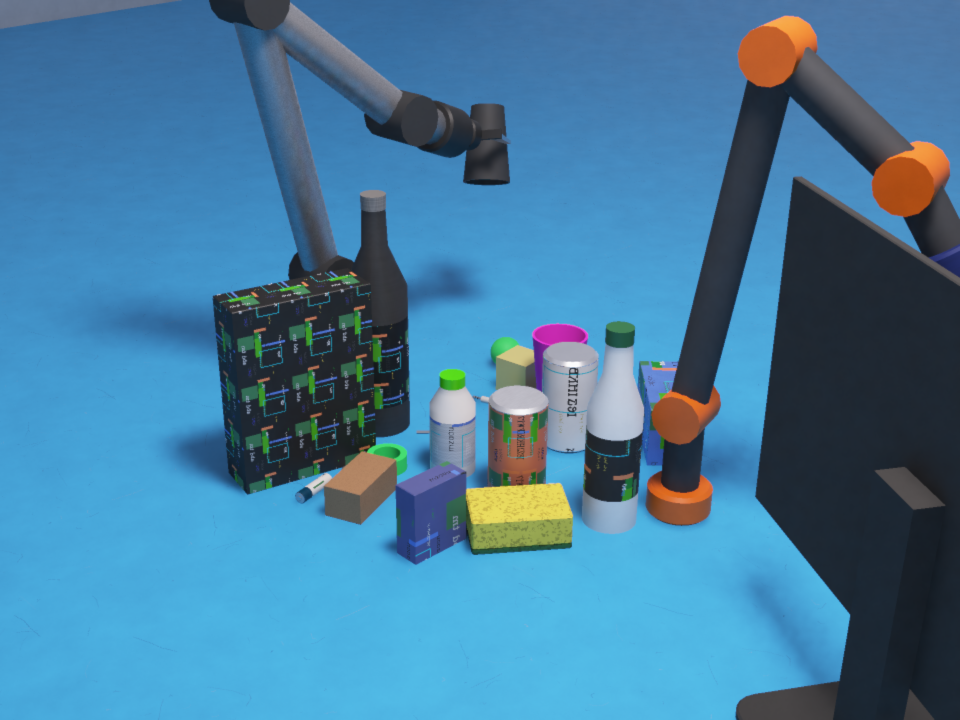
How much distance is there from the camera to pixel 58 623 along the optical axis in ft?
3.91

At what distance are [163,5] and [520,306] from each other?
295.3 centimetres

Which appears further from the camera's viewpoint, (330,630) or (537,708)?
(330,630)

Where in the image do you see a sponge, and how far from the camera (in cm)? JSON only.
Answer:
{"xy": [518, 519], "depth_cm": 129.0}

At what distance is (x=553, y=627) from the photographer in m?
1.19

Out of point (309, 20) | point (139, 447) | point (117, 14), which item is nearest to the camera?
point (309, 20)

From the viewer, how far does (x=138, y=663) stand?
1139 millimetres

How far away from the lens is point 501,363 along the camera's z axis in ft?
5.34

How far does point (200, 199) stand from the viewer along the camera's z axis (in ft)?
7.80

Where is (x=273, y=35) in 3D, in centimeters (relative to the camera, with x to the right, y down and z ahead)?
(-22.9, -36.1, 137.6)

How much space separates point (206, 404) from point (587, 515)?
55.0cm

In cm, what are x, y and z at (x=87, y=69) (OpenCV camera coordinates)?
(-108.1, -80.0, 341.0)

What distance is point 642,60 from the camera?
3570 millimetres

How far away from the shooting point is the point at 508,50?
145.12 inches

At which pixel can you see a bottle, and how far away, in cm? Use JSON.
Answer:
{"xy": [453, 422], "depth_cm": 140.7}

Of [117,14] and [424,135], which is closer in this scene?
[424,135]

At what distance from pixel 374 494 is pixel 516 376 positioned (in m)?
0.33

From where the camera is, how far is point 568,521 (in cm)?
129.7

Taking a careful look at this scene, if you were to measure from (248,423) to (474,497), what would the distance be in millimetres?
265
